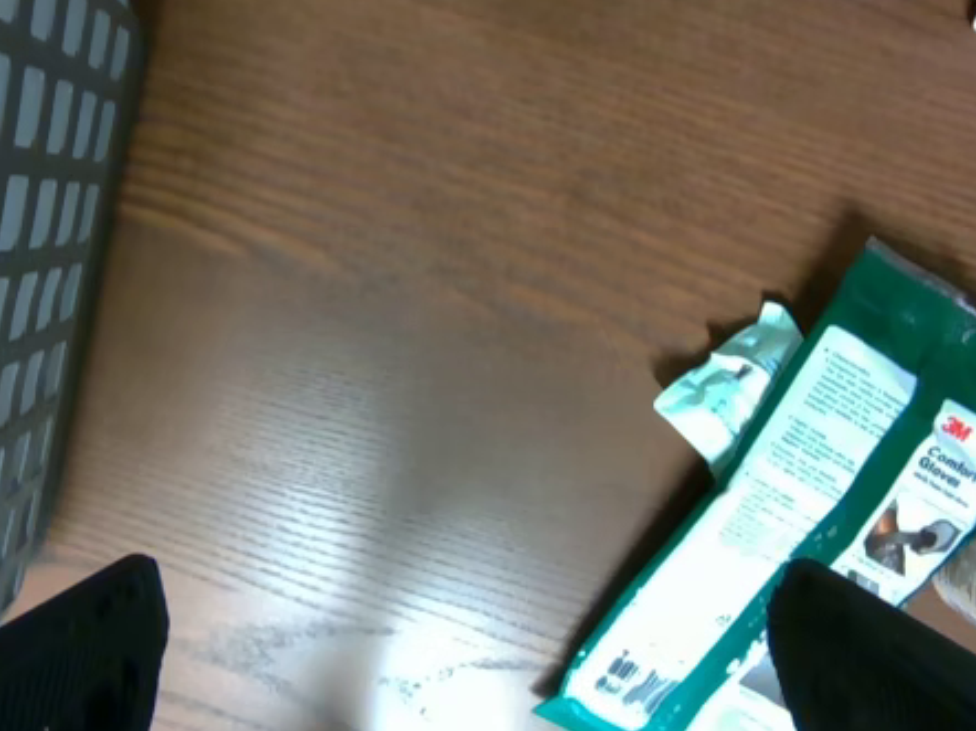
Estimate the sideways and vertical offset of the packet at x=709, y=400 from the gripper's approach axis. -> 125 millimetres right, then 112 millimetres down
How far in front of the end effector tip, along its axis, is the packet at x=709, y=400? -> 240 millimetres
